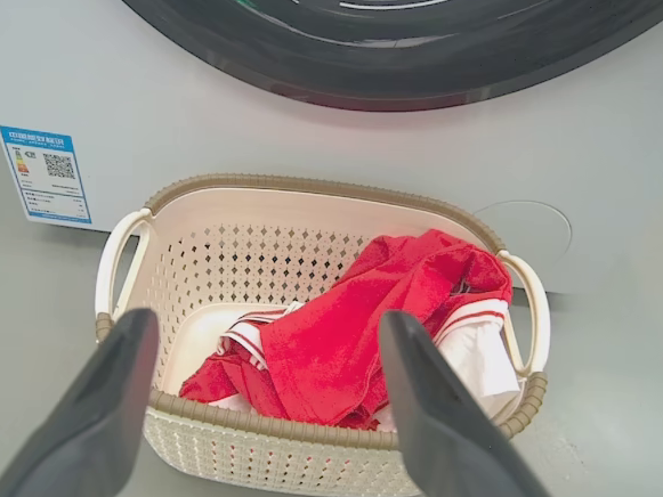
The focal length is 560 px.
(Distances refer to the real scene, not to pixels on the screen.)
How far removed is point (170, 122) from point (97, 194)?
4.67 inches

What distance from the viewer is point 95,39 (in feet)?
1.281

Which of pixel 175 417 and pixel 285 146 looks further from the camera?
pixel 285 146

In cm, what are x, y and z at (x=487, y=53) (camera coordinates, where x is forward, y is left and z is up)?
(34.5, -9.4, 11.8)

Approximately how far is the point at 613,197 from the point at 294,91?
0.275 m

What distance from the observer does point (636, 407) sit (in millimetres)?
515

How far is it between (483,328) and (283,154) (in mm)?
204

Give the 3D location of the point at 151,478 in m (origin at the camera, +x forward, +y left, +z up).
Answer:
(0.400, 0.130, -0.167)

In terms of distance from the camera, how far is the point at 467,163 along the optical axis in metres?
0.449

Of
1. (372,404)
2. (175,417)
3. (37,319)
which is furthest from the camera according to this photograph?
(37,319)

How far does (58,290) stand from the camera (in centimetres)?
50.8

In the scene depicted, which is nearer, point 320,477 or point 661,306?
point 320,477

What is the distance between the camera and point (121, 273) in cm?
56.0

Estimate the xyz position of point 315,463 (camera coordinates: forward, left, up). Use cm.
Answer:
(31.9, 0.9, -12.1)

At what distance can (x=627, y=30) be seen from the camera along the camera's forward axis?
1.076ft

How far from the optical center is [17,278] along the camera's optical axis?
0.511 m

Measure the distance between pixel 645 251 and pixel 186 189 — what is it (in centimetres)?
53.0

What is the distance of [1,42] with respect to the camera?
39.6cm

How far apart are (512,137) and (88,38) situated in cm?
32.2

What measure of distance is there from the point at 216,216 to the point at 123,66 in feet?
0.445

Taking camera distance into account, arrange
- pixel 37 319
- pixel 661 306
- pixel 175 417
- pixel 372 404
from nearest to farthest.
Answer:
pixel 175 417 < pixel 372 404 < pixel 37 319 < pixel 661 306

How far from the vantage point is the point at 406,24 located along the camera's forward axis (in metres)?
0.344
